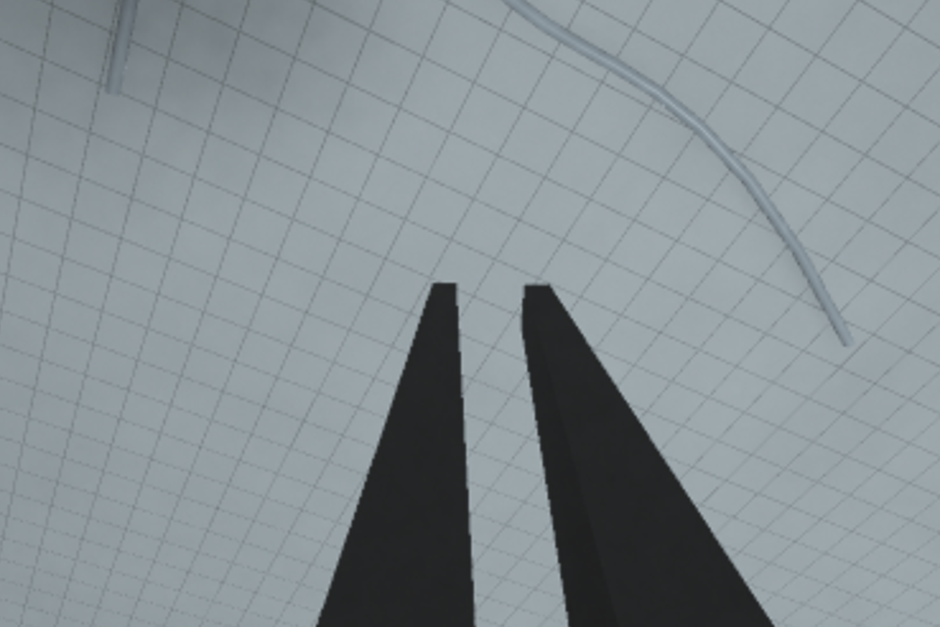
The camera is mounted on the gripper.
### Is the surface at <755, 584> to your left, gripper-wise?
no

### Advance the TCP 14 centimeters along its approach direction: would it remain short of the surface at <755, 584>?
no

